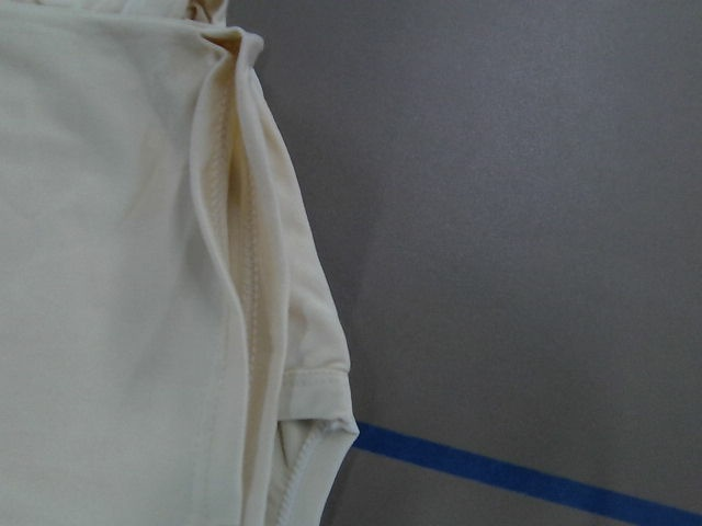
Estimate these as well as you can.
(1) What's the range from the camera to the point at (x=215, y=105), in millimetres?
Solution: About 209 mm.
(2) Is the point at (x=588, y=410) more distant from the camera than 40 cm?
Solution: No.
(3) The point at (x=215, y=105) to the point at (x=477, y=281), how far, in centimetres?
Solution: About 13 cm.
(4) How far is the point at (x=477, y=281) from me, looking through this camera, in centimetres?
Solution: About 21 cm.
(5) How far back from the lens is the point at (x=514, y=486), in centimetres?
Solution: About 20 cm.
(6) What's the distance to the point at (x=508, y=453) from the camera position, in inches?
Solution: About 8 in.
